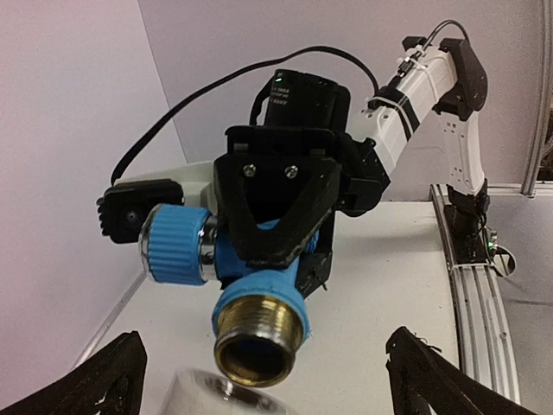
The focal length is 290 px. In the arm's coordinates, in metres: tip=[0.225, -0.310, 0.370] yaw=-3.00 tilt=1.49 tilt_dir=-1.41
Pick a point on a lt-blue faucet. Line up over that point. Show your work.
Lt-blue faucet: pixel (250, 290)
Spot straight below the gripper: (270, 351)
Gap right in the picture ~ -0.001 m
Gap up in the picture ~ 0.003 m
Picture right, in the arm's axes = (cos(yaw), sin(yaw)) = (cos(-3.00), sin(-3.00)) = (-0.990, -0.141)
Picture up, in the arm's axes = (-sin(yaw), cos(yaw)) = (0.141, -0.990)
Move = gap right * picture right + gap up * picture up = -0.001 * (-0.990, -0.141) + 0.003 * (0.141, -0.990) = (0.001, -0.003) m
Target = tip + move = (0.225, -0.310) + (0.001, -0.003) = (0.226, -0.313) m
Distance to move = sqrt(0.001**2 + (-0.003)**2) = 0.003 m
Lined up to begin with (within 0.02 m)? 0.003 < 0.02, so yes
